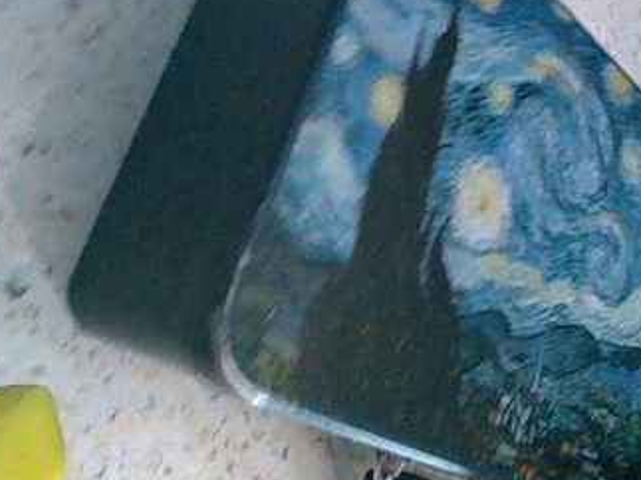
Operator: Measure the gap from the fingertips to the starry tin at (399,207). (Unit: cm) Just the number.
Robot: 8.1
